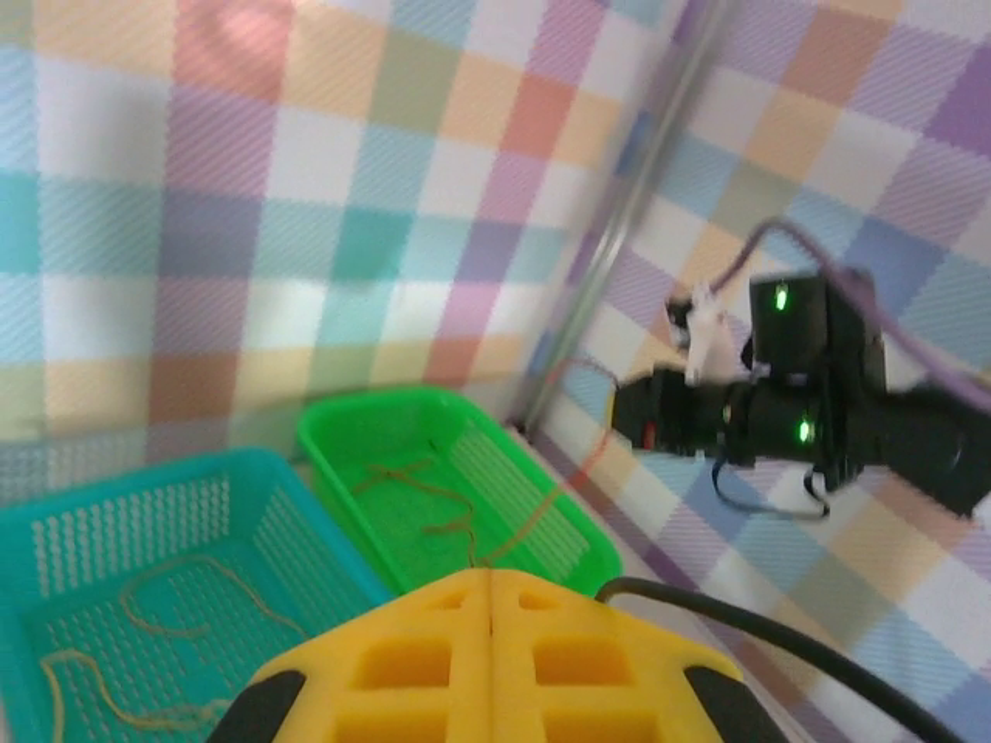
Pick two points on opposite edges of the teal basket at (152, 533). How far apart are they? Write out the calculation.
True size ≈ 20.8 cm
Edges: (155, 470), (209, 702)
Apparent size = sqrt((209 - 155)^2 + (702 - 470)^2) = 238 px
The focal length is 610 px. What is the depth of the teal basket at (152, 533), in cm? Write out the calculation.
Depth = focal length * true size / apparent size = 610 * 20.8 / 238 = 53.3 cm
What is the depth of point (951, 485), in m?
0.315
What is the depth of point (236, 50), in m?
0.492
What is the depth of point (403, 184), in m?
0.661
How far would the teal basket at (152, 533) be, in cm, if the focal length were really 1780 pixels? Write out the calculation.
Depth = focal length * true size / apparent size = 1780 * 20.8 / 238 = 155.6 cm
